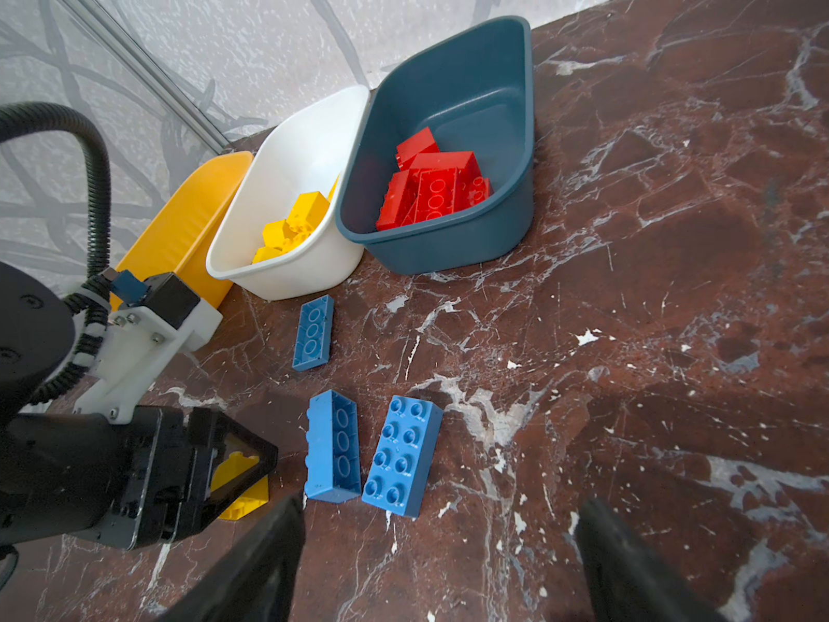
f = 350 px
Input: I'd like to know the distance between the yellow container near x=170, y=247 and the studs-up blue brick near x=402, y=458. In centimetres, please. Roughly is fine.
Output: 49 cm
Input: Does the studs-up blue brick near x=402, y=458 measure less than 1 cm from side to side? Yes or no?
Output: no
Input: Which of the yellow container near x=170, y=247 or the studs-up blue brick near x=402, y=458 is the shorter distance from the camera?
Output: the studs-up blue brick
